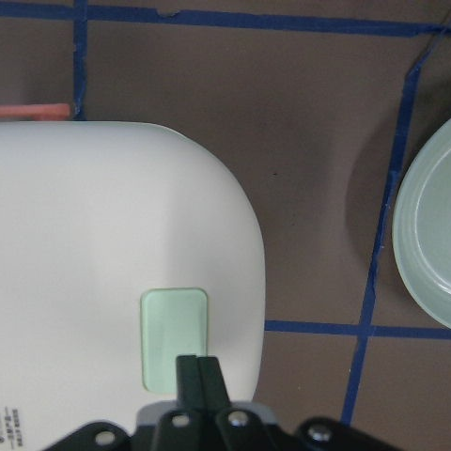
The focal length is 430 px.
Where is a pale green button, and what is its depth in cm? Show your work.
Position in the image: (174, 312)
Edge pixels: (174, 288), (174, 392)
Span in the image = 392 - 288 = 104 px
Physical span ≈ 4.6 cm
Depth = focal length × physical span / span in the image = 430 × 4.6 / 104 = 19.0 cm
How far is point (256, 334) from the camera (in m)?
0.189
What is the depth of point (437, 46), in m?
0.310
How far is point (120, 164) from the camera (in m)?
0.172
